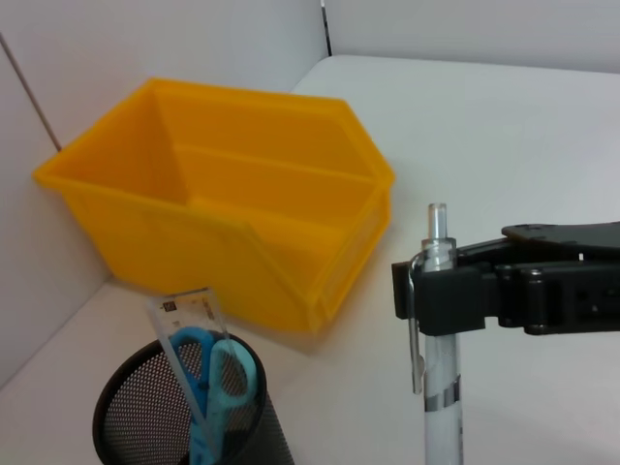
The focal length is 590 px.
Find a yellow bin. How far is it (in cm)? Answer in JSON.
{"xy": [248, 194], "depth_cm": 51.8}
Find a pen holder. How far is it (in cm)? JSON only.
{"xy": [140, 421], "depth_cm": 31.0}
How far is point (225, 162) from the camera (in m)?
0.504
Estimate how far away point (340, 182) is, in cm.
45.6
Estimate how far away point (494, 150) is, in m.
0.543
